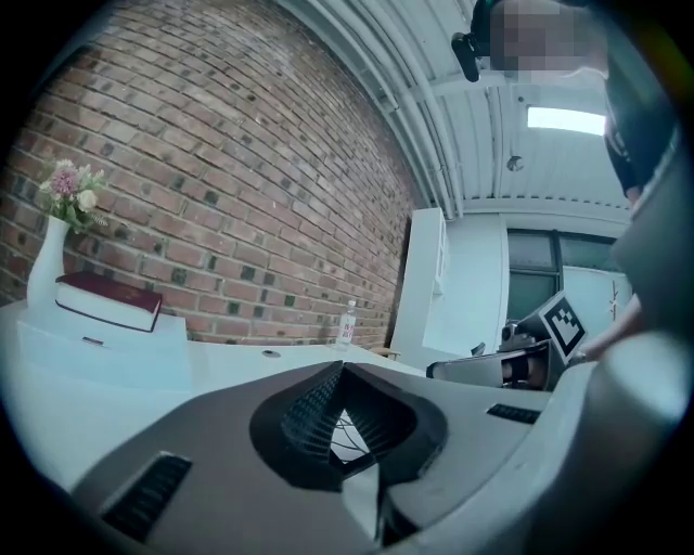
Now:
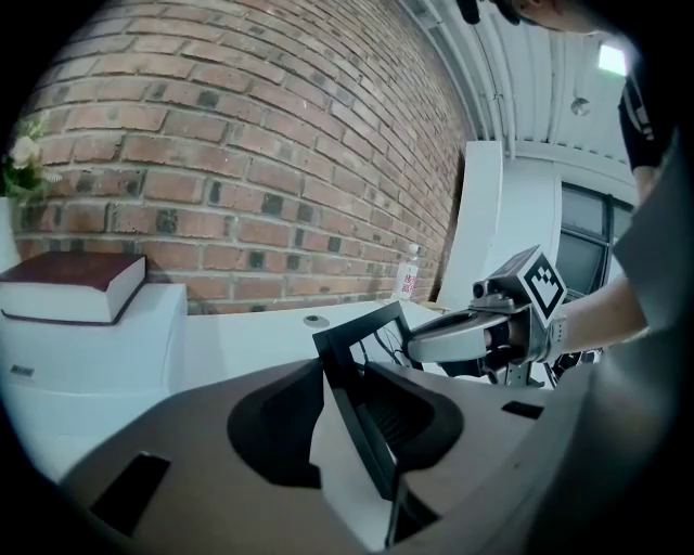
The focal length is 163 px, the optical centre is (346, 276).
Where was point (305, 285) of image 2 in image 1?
[266, 329]
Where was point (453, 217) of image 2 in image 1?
[401, 273]
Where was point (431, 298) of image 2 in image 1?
[385, 344]
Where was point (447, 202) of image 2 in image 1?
[394, 262]
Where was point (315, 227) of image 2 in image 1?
[275, 288]
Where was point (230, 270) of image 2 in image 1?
[215, 313]
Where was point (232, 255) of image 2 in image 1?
[218, 303]
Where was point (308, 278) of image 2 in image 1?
[269, 323]
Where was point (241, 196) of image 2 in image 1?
[228, 267]
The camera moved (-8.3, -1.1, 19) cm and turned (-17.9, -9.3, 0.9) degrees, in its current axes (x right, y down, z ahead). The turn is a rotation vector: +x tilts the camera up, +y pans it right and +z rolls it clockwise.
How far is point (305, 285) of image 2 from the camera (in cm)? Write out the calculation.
Match in image 1: (266, 329)
Lens distortion: small
Corrected for the turn = (266, 329) rotated by (17.9, 9.3, -0.9) degrees = (300, 276)
Disparity in y = 276 - 285 = -9 px, too small to triangulate
Estimated depth ≈ 41.3 cm
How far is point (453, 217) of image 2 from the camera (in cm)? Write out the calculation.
Match in image 1: (401, 273)
Lens distortion: too large to triangulate
Estimated depth ≈ 108.7 cm
